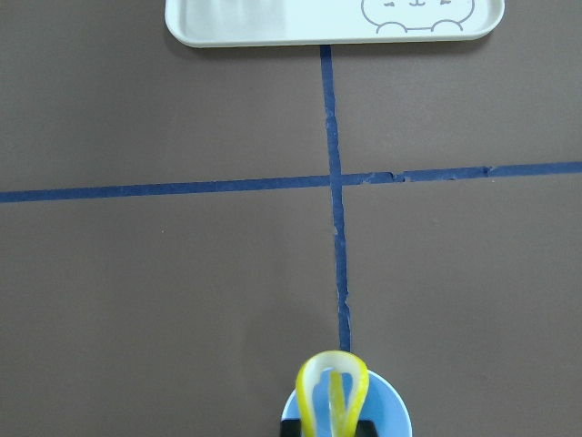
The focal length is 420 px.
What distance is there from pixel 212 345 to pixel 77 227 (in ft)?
0.518

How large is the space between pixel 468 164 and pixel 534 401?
0.195 m

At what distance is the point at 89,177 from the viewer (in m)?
0.376

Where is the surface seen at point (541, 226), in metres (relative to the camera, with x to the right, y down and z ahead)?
(0.207, 0.008, 0.349)

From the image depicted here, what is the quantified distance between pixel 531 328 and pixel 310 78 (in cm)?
28.1

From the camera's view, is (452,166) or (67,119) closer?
(452,166)

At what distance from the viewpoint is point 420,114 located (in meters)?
0.374

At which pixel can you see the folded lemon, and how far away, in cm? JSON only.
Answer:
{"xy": [333, 389], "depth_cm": 23.5}

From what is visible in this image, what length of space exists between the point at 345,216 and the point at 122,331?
20.9cm

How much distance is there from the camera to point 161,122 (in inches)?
15.09

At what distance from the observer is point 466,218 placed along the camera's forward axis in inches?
13.91

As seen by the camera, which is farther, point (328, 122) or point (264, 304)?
point (328, 122)

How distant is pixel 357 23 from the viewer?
39.2 centimetres

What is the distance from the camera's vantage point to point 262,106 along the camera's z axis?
38.2cm

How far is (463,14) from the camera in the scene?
1.273ft

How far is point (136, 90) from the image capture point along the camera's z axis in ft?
1.283

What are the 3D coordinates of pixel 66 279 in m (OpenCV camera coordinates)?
(-0.193, 0.054, 0.359)
